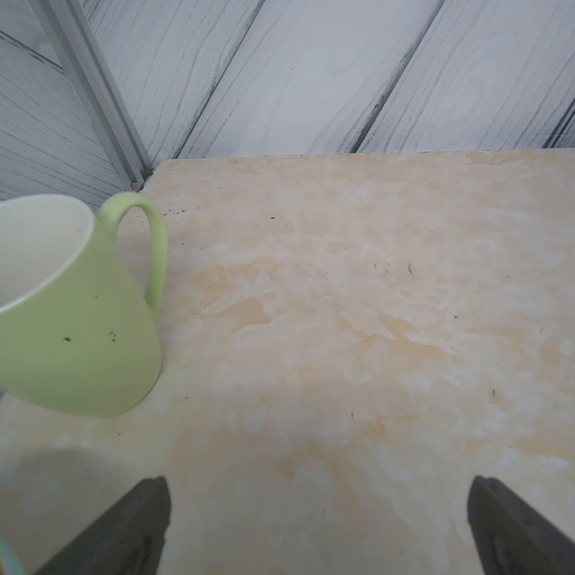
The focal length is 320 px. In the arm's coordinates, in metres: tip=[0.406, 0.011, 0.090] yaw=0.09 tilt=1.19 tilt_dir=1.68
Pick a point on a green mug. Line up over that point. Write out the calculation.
Green mug: at (36, 318)
Going straight down, the gripper lands at: (312, 522)
Error right in the image ≈ -0.099 m
Error up in the image ≈ 0.048 m
Image right, in the arm's axes = (cos(yaw), sin(yaw)) = (cos(0.09), sin(0.09)) = (0.996, 0.090)
Image up, in the arm's axes = (-sin(yaw), cos(yaw)) = (-0.090, 0.996)
Move = error right × image right + error up × image up = -0.099 × (0.996, 0.090) + 0.048 × (-0.090, 0.996) = (-0.103, 0.039) m
Goal = tip + move = (0.406, 0.011) + (-0.103, 0.039) = (0.303, 0.050) m
Distance to move = √((-0.103)² + 0.039²) = 0.110 m
Lined up to begin with (within 0.02 m)? 0.110 ≥ 0.02, so no
